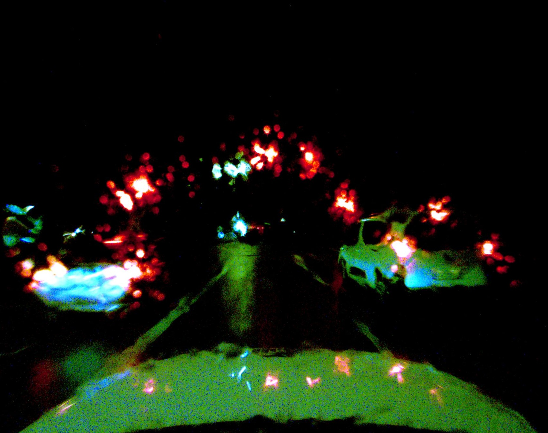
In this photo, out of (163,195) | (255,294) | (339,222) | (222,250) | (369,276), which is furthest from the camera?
(222,250)

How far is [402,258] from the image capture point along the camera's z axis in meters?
5.23

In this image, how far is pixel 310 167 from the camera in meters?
22.0

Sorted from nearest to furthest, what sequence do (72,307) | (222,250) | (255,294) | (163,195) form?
(72,307) < (255,294) < (163,195) < (222,250)

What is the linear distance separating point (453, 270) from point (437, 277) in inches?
12.0

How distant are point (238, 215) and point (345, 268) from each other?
109ft

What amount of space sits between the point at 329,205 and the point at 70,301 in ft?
131

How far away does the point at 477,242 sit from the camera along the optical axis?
5263mm

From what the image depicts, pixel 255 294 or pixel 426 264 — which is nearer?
pixel 426 264

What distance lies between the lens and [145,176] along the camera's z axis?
12412 millimetres

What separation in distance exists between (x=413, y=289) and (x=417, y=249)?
2.15 ft

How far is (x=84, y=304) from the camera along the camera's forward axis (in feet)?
16.2

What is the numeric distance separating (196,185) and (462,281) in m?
30.8

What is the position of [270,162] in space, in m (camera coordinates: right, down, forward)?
(-0.25, -3.64, 21.82)

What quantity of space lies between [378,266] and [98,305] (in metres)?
4.95

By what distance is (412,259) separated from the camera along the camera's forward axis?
5.19 m

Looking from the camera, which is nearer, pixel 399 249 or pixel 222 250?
pixel 399 249

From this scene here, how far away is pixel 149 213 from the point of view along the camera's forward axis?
12461mm

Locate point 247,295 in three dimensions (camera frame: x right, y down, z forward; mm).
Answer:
(-610, 1771, 7155)

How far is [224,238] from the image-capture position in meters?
33.3

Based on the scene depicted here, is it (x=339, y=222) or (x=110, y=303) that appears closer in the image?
(x=110, y=303)

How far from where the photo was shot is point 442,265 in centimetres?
519

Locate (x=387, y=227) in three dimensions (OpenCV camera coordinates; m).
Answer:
(1.95, 0.19, 5.45)
